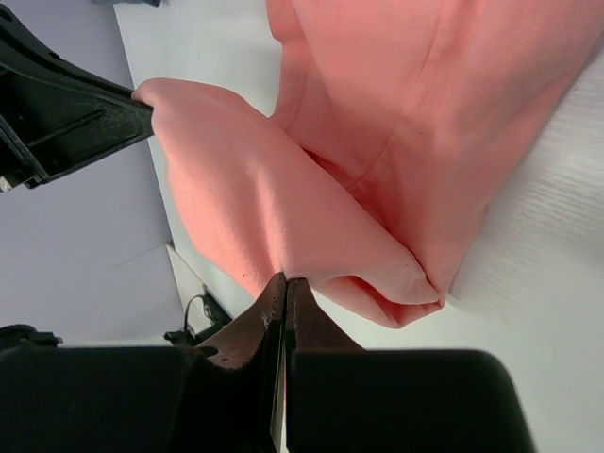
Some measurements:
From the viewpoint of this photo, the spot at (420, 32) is 20.1 centimetres away.
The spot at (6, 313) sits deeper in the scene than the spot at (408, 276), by 51.1 centimetres.
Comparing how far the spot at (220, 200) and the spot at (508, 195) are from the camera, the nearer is the spot at (220, 200).
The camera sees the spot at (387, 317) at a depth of 24.5 centimetres.
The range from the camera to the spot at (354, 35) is 23.2 centimetres.
